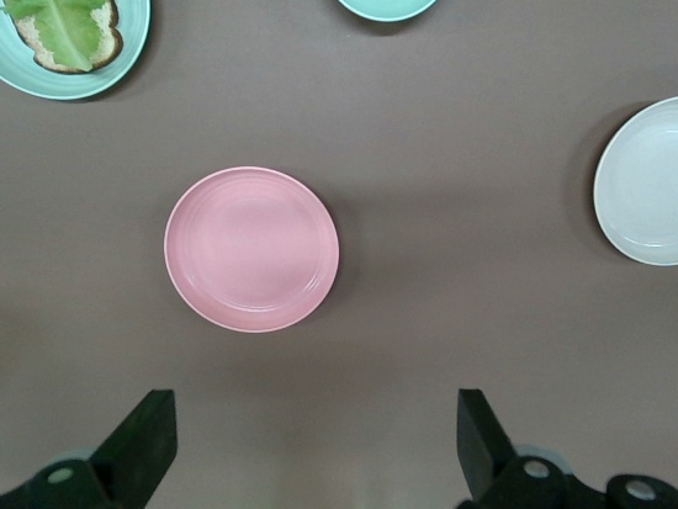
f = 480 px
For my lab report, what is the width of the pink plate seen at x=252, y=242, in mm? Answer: 196 millimetres
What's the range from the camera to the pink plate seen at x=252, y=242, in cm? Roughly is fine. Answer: 56 centimetres
